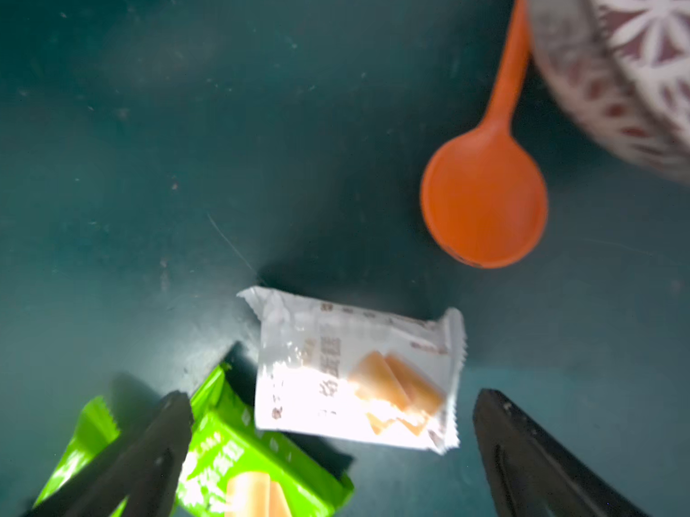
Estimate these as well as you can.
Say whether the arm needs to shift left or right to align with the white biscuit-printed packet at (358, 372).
right

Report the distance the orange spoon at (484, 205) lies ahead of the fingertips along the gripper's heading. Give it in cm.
roughly 4.1 centimetres

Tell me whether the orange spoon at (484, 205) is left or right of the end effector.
right

